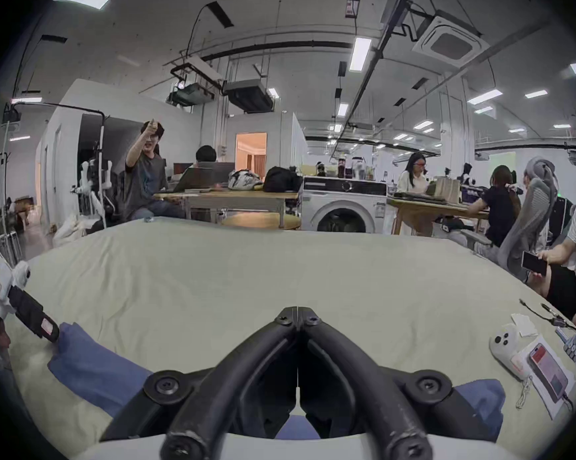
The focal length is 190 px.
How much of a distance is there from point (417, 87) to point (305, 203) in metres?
8.00

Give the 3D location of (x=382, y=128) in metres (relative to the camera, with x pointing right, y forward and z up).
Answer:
(4.119, 6.865, 4.489)

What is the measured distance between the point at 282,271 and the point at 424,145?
9103 mm

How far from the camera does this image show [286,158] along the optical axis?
19.295ft

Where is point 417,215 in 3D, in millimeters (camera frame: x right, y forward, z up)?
(1320, 1639, 142)

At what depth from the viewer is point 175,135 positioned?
4.44 m

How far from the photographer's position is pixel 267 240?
0.78 m

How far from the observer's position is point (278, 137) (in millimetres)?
5679

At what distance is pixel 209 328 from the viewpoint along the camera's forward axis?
286mm

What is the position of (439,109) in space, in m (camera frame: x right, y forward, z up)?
(5.147, 4.163, 4.141)

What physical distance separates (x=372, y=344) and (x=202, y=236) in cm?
76.3

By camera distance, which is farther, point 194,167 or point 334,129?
point 334,129

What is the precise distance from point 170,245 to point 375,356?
0.73 metres

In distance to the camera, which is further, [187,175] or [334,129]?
[334,129]

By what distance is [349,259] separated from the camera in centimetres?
61.0

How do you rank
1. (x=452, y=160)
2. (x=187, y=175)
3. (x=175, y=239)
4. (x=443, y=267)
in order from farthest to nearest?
1. (x=452, y=160)
2. (x=187, y=175)
3. (x=175, y=239)
4. (x=443, y=267)

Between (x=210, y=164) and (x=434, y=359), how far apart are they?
5.274 feet

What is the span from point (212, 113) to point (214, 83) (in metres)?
1.09

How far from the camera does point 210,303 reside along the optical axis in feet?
1.16

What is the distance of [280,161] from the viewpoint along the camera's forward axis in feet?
19.37

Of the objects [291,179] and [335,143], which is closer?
[291,179]

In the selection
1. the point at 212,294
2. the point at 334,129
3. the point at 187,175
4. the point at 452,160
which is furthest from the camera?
the point at 334,129

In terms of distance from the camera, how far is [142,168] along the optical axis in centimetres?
121.9
